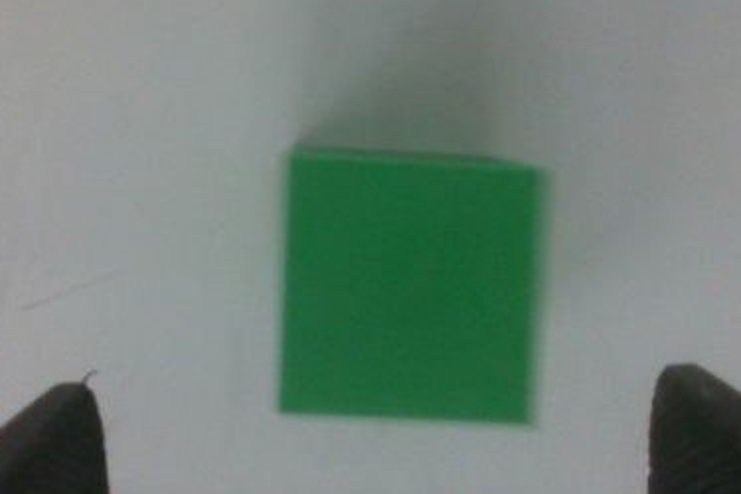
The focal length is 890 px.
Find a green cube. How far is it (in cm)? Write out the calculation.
Pixel: (410, 283)
Opposite edges: (282, 279), (535, 291)
Apparent size = sqrt((535 - 282)^2 + (291 - 279)^2) = 253 px
Actual size: about 4.6 cm
Depth = focal length * actual size / apparent size = 890 * 4.6 / 253 = 16.2 cm
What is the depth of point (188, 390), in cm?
22.2
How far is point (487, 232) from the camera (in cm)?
16.3
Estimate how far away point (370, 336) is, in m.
0.163
